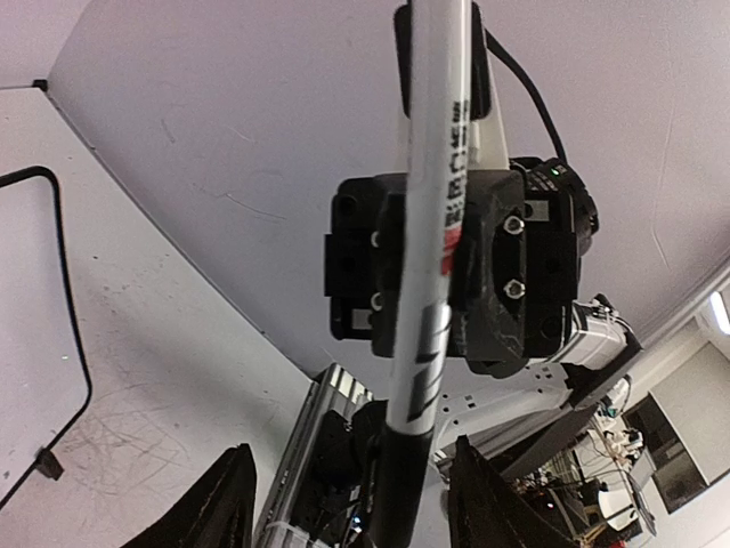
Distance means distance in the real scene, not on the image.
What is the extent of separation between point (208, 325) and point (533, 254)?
455 mm

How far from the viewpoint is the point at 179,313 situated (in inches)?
18.51

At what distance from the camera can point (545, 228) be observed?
14.0cm

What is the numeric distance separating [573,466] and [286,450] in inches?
151.59

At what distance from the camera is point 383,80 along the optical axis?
456 mm

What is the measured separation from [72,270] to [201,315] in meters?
0.187

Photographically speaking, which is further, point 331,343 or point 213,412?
point 331,343

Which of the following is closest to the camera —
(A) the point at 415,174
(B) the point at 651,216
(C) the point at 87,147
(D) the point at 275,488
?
(A) the point at 415,174

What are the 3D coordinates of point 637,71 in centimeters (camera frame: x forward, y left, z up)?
(38.6, -38.4, 26.6)

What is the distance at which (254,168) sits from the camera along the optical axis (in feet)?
1.708

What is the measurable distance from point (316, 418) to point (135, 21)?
26.33 inches

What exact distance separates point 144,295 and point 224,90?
0.977 feet

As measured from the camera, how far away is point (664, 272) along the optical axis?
477 millimetres

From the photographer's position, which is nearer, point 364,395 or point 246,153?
point 246,153

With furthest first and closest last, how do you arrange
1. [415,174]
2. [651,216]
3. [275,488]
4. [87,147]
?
[87,147] > [651,216] > [275,488] > [415,174]

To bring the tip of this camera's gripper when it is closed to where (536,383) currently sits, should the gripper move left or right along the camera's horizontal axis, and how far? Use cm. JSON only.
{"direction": "right", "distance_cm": 20.5}

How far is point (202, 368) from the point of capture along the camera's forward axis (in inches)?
17.41

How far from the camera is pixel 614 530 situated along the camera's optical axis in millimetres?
2401

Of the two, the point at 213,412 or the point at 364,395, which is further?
the point at 364,395

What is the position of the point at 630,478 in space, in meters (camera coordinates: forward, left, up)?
(1.742, -1.706, -1.313)

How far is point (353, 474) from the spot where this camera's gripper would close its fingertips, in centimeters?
37.5

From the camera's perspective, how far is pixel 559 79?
41.4 centimetres

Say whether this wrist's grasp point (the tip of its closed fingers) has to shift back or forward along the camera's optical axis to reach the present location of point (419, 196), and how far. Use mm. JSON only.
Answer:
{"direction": "back", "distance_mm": 30}

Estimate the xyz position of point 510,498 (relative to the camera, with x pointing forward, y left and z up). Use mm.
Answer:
(65, -31, -47)

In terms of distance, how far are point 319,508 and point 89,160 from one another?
59.3cm

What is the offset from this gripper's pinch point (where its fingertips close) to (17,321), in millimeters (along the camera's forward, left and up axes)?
(90, 218, 17)

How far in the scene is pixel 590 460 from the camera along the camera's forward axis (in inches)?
118.30
